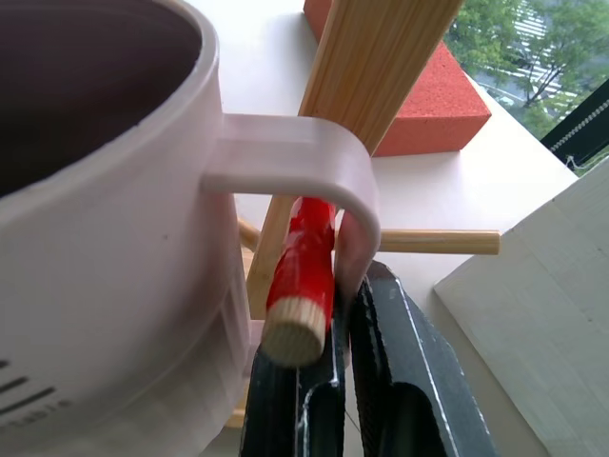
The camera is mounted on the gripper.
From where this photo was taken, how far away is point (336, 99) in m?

Maybe 0.092 m.

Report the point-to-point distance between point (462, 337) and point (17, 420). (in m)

Around 0.271 m, point to point.

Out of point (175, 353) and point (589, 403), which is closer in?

Point (175, 353).

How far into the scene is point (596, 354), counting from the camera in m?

Close to 0.200 m.

